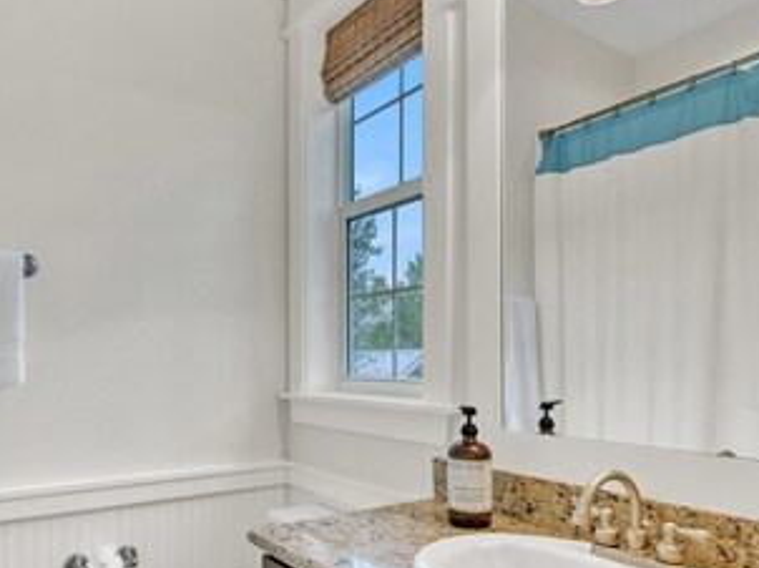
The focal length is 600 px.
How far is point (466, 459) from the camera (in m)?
1.224
